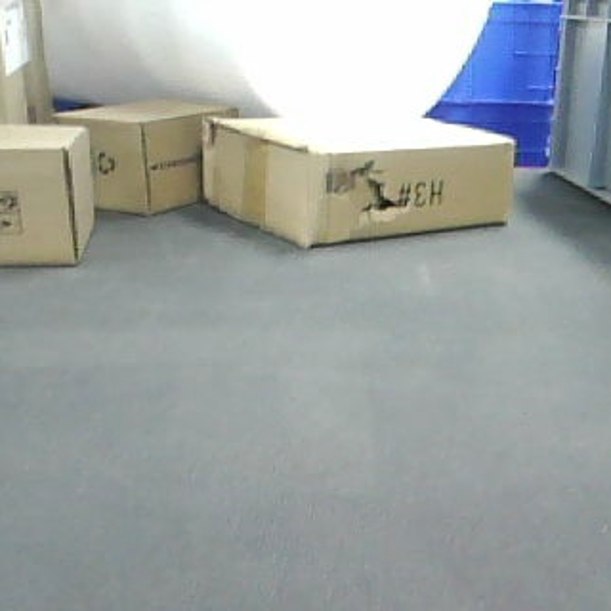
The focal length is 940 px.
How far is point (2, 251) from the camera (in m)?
0.809
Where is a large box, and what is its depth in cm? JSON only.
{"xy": [321, 186], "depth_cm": 89.9}
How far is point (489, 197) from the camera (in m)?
1.017
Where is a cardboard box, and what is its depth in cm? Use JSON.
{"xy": [6, 189], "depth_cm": 79.1}
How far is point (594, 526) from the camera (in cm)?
45.5
